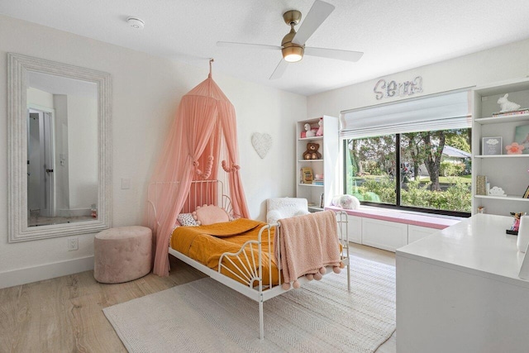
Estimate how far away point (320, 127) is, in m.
4.633
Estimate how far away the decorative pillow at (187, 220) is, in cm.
327.7
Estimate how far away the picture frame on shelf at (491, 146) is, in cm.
305.1
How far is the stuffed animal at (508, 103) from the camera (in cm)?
293.6
